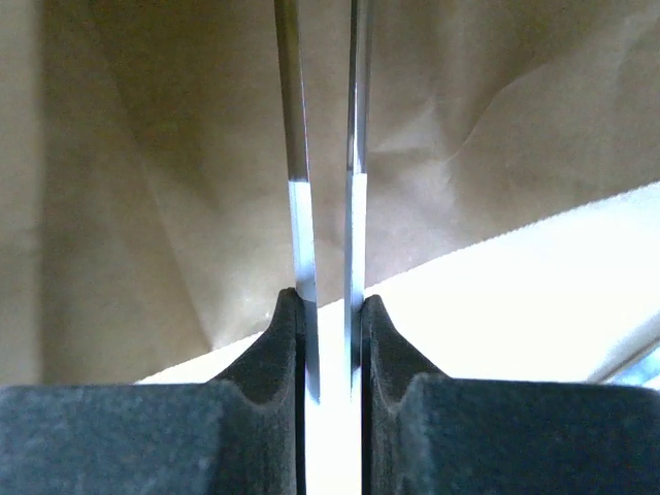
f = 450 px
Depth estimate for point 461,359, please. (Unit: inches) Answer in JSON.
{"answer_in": 8.3}
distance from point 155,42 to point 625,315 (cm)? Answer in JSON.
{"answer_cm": 22.6}
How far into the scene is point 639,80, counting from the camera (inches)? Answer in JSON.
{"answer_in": 6.4}
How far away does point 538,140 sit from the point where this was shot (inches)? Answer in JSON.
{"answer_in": 7.0}
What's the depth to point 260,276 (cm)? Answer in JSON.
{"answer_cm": 21.5}
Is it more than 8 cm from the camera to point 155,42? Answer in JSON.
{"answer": true}
